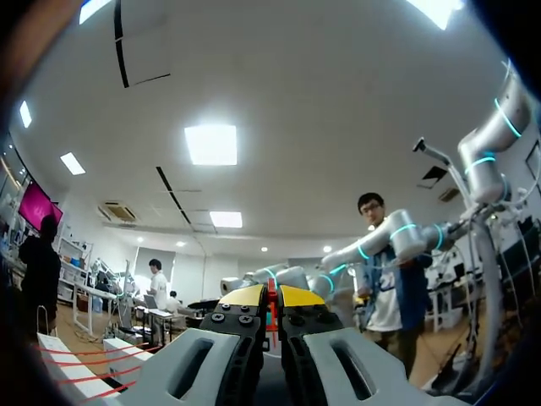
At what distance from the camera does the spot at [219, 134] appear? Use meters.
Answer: 1.741 meters.
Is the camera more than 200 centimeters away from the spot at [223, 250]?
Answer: Yes.
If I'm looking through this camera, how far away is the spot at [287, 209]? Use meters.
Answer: 3.137 meters.
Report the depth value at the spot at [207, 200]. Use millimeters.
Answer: 2827 millimeters.
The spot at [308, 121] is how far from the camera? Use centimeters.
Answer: 164.9 centimeters.
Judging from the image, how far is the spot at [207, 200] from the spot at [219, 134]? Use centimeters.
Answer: 137.0 centimeters.
